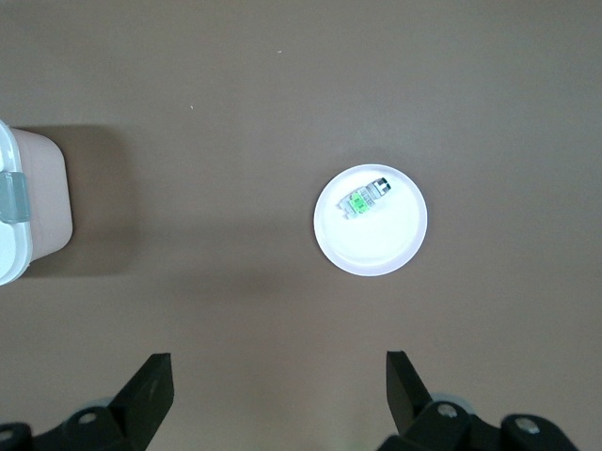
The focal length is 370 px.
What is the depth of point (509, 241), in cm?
60.6
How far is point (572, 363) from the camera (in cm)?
63.2
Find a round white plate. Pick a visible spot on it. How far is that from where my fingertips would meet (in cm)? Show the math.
Where the fingertips would meet: at (279, 359), depth: about 16.4 cm
Round white plate: at (374, 243), depth: about 61.1 cm
Forward = object depth - fingertip depth = 61.1 - 16.4 = 44.7 cm
Right of the fingertips: about 13.1 cm
Down from the fingertips: about -3.1 cm
Distance = sqrt(forward^2 + right^2 + down^2) = sqrt(44.7^2 + 13.1^2 + (-3.1)^2) = 46.7 cm
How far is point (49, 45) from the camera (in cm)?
58.3
